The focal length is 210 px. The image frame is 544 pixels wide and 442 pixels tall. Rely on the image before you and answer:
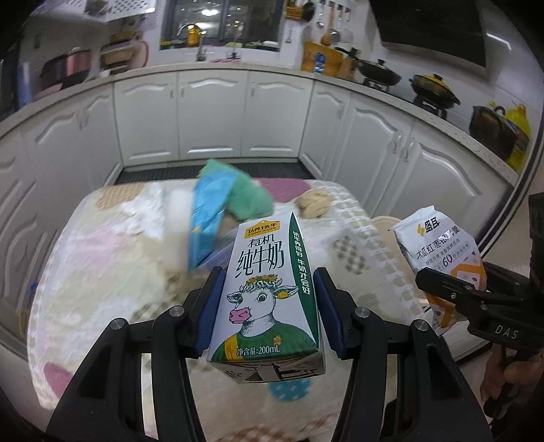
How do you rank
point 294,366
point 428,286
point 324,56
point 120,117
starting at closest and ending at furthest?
point 294,366, point 428,286, point 120,117, point 324,56

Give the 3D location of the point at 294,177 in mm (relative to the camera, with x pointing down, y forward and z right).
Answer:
(-327, 1491, 185)

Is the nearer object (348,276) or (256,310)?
(256,310)

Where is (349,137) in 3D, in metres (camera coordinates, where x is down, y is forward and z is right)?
(-0.458, 1.011, 0.434)

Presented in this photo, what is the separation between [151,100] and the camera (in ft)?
3.342

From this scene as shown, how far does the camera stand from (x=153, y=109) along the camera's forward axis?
42.02 inches

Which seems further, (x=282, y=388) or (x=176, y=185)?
(x=176, y=185)

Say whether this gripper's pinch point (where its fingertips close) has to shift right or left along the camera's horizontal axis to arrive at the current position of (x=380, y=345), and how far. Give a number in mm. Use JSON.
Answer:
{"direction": "right", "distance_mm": 40}

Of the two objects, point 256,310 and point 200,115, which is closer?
point 256,310

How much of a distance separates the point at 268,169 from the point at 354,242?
1.287 m

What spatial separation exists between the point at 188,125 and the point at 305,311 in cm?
145.2

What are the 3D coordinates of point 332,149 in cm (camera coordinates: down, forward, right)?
(-44.6, 118.1, 38.5)

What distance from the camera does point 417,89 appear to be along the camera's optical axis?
2.237 feet

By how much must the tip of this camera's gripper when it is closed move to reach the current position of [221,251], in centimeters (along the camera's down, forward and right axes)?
(-0.3, 9.2, -5.2)

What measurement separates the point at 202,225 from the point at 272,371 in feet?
0.552

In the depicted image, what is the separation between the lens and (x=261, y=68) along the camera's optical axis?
3.545ft

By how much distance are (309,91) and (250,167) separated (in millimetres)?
724

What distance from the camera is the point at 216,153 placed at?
4.708 feet

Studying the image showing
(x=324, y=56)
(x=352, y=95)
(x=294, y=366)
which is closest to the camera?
(x=294, y=366)

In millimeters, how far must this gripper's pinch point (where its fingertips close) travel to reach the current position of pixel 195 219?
118

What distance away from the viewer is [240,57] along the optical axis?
4.389 ft

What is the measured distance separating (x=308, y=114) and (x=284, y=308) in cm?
156.4

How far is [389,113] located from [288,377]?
3.211ft

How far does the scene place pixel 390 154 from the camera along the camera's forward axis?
759 millimetres

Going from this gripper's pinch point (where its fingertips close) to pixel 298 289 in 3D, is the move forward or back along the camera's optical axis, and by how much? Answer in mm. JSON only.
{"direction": "back", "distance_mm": 35}

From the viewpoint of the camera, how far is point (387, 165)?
788 mm

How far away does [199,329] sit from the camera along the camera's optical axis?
71 millimetres
